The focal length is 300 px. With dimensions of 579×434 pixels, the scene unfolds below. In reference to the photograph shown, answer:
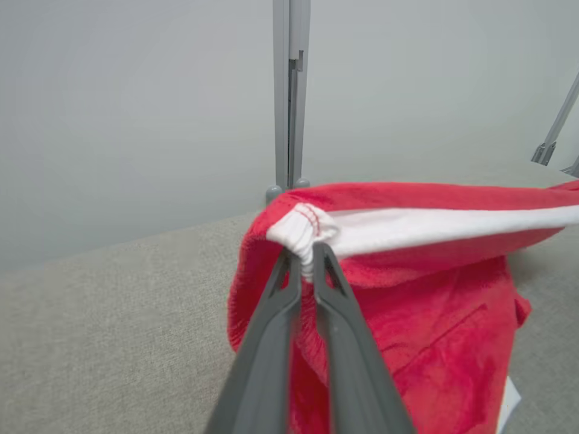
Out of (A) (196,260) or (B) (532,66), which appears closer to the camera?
(A) (196,260)

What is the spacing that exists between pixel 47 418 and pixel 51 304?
3.98 inches

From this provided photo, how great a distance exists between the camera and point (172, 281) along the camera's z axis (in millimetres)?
257

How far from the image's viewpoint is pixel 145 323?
0.717ft

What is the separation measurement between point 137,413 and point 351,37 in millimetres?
637

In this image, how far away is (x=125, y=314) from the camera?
0.23 metres

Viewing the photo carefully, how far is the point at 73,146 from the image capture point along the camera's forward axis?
1.573 ft

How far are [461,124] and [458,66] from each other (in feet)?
0.56

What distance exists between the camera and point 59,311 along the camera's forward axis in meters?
0.23

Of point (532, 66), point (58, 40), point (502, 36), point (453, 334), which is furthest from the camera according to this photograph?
point (532, 66)

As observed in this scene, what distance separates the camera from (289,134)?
0.63 m

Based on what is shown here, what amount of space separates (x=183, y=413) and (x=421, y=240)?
161 millimetres

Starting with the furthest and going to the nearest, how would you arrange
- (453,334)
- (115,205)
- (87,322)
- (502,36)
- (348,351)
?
1. (502,36)
2. (115,205)
3. (87,322)
4. (453,334)
5. (348,351)

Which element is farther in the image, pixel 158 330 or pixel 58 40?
pixel 58 40

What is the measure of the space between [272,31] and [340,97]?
7.40 inches

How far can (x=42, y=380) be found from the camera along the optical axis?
0.18 metres

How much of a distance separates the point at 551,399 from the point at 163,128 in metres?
0.58

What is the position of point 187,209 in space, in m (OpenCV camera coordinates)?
(-0.203, -0.014, 0.611)

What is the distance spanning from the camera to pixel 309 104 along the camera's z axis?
0.61 m

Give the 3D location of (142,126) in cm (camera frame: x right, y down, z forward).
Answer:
(-23.8, -14.6, 50.4)

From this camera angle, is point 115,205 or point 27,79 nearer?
point 27,79

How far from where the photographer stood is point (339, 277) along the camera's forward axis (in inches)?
3.44

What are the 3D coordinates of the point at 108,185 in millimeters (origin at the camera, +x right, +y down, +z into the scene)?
(-307, -53, 529)
